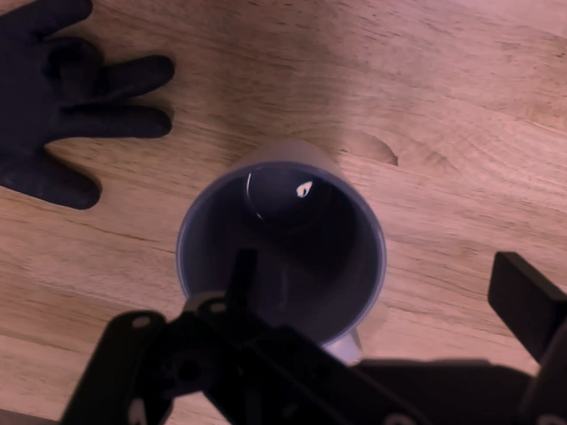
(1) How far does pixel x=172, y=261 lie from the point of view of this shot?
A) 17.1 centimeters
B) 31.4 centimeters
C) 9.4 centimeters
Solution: B)
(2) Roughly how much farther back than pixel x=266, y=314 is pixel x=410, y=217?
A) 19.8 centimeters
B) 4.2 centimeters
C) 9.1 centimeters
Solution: C)
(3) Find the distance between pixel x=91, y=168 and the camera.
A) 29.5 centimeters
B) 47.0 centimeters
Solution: A)
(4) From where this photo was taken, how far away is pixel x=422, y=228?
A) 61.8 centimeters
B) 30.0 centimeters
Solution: B)
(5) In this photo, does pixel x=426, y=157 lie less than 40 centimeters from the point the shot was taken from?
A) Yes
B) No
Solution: A)
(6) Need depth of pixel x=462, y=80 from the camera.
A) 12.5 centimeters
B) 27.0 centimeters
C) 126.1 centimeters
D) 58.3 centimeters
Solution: B)
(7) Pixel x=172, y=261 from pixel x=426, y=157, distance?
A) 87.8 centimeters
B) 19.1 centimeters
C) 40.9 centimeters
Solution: B)
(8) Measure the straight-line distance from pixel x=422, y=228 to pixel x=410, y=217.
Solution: 1.2 centimeters.
